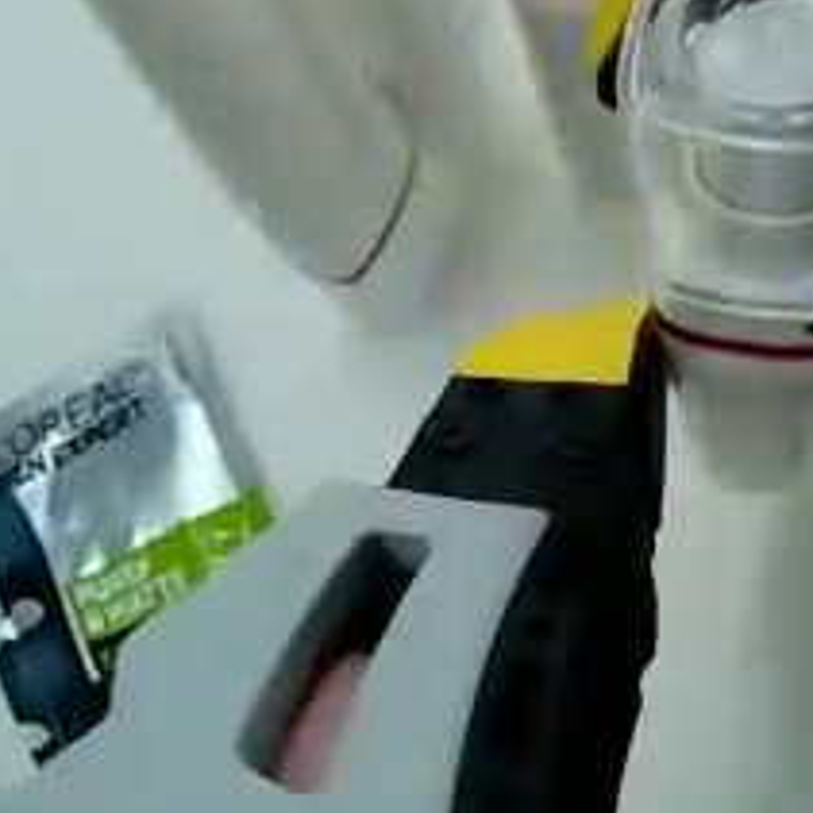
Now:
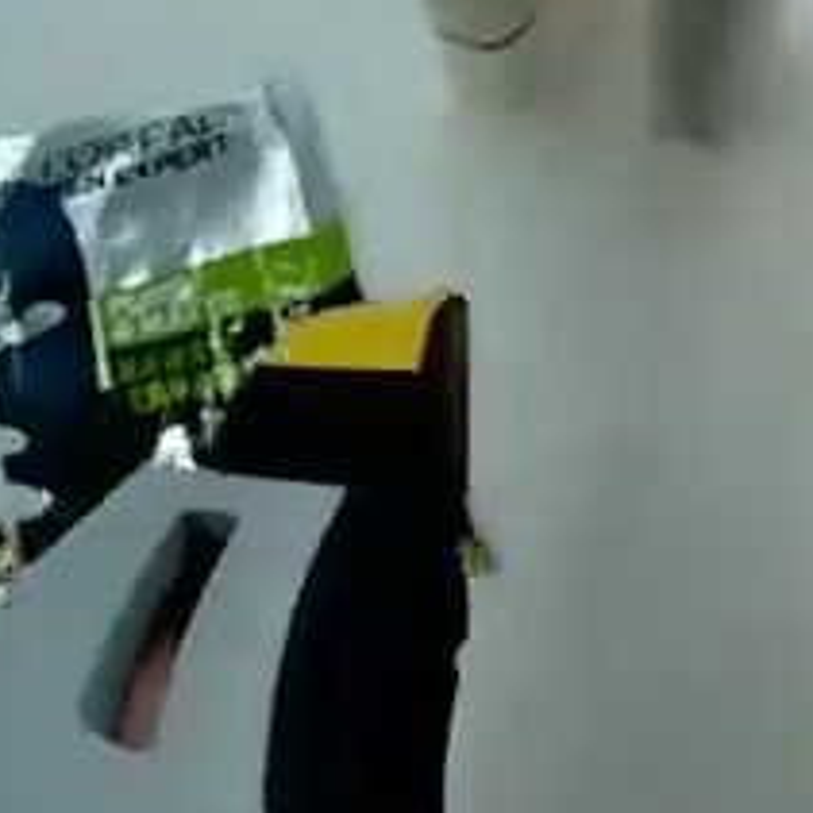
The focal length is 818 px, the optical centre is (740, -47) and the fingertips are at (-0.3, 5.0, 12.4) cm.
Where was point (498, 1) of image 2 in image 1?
[342, 225]
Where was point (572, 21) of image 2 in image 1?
[441, 184]
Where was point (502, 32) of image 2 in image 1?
[362, 254]
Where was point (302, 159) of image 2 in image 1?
[214, 417]
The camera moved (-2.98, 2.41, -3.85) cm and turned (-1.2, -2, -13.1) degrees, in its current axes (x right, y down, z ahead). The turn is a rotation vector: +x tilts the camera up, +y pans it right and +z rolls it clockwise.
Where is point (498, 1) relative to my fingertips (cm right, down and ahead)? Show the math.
Match in image 1: (342, 225)
Lens distortion: too large to triangulate
Estimated depth ~ 18.8 cm
Right of the camera ~ -5.7 cm
Down from the camera ~ 1.2 cm
From the fingertips = (right, down, depth) - fingertips = (-5.7, 1.2, 18.8) - (-0.3, 5.0, 12.4) = (-5.4, -3.8, 6.4) cm
Between the fingers? no
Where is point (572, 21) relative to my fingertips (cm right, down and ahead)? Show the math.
Match in image 1: (441, 184)
Lens distortion: too large to triangulate
Estimated depth ~ 21.3 cm
Right of the camera = (x - centre x) * depth / focal length = (572 - 740) * 21.3 / 818 = -4.4 cm
Down from the camera = (y - centre y) * depth / focal length = (21 - (-47)) * 21.3 / 818 = 1.8 cm
From the fingertips = (right, down, depth) - fingertips = (-4.4, 1.8, 21.3) - (-0.3, 5.0, 12.4) = (-4.1, -3.2, 8.9) cm
Between the fingers? no
